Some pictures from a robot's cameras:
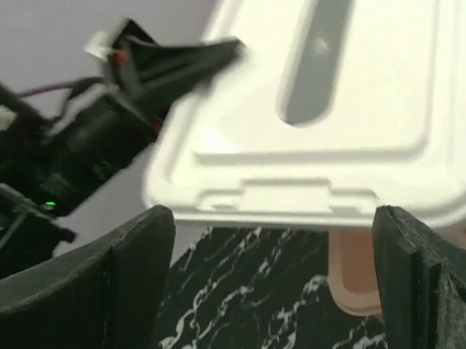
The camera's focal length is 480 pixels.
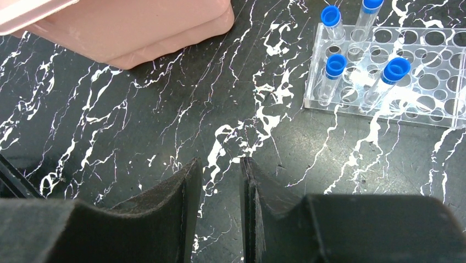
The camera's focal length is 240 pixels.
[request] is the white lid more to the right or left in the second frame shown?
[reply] Left
